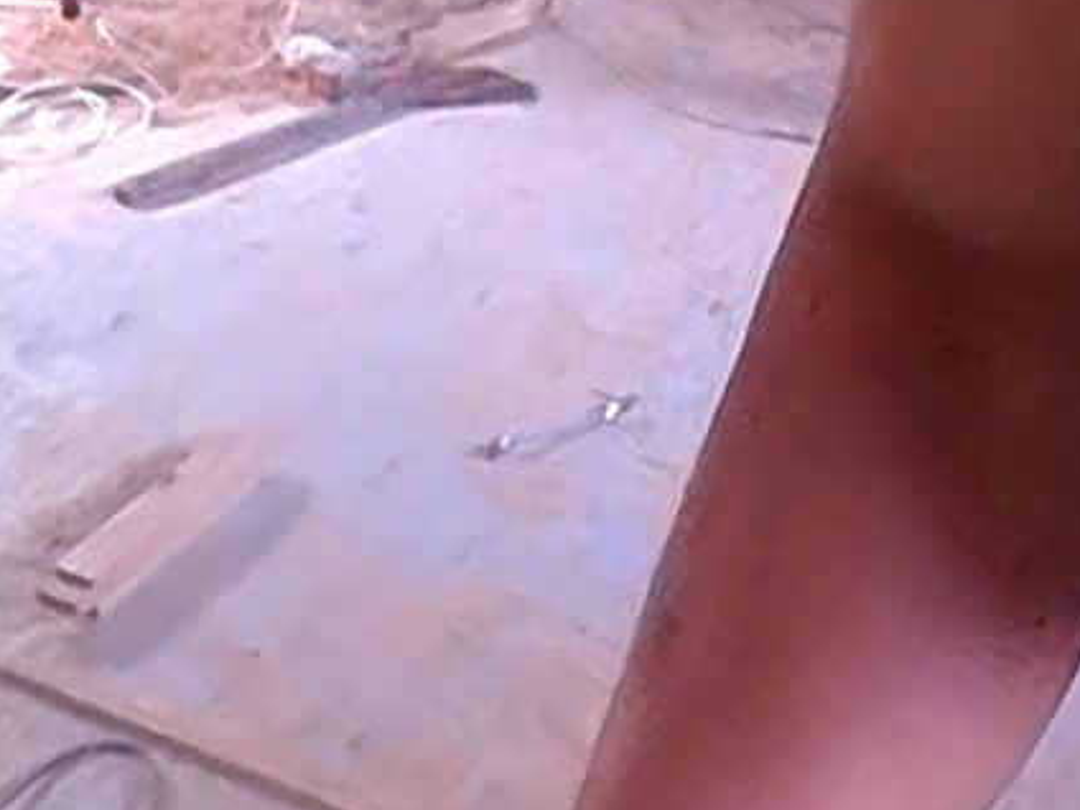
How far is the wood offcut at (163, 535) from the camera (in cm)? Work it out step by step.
Endpoints: (55, 609), (258, 439)
True span ~ 29.1 cm
Span in pixels = sqrt((258 - 55)**2 + (609 - 439)**2) = 265 px
Focal length ~ 1640 px
Distance = focal length * true span / span in pixels = 1640 * 29.1 / 265 = 180.1 cm
